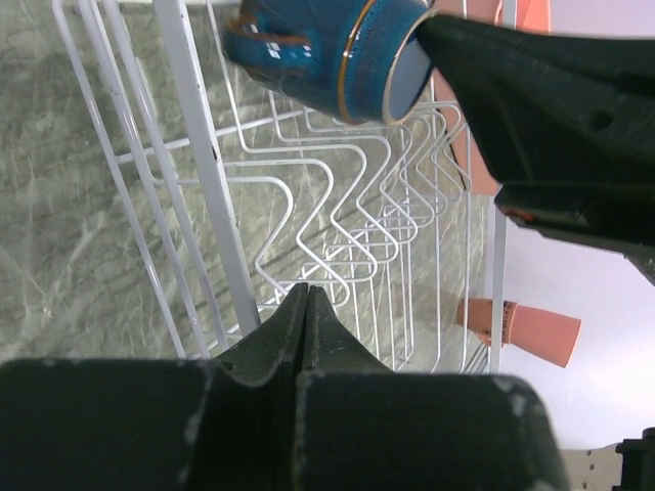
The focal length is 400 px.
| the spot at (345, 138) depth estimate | 34.5 cm |
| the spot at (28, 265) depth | 17.2 cm |
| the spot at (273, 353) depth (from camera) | 8.4 cm |
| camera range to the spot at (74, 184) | 18.2 cm |
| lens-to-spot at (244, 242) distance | 27.2 cm |
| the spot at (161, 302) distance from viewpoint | 22.3 cm |
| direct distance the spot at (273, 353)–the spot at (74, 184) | 15.2 cm |
